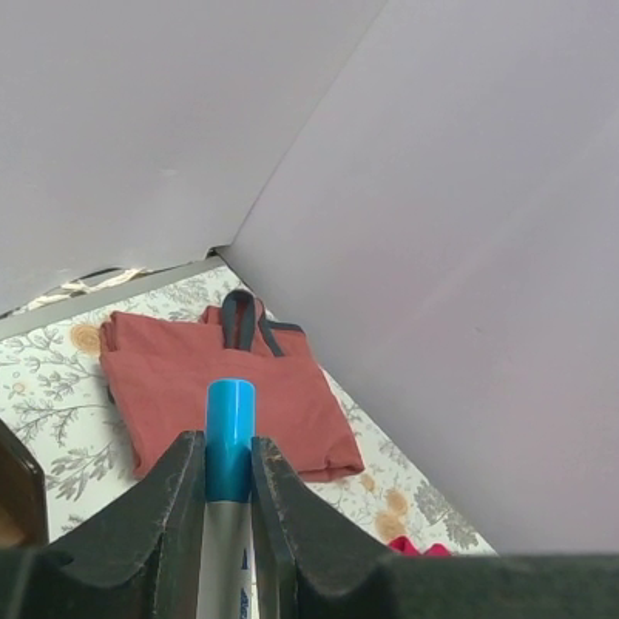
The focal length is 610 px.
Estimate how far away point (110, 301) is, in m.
0.637
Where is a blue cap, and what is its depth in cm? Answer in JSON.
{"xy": [232, 394], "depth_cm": 14.9}
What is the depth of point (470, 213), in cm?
62.4
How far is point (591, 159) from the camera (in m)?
0.548
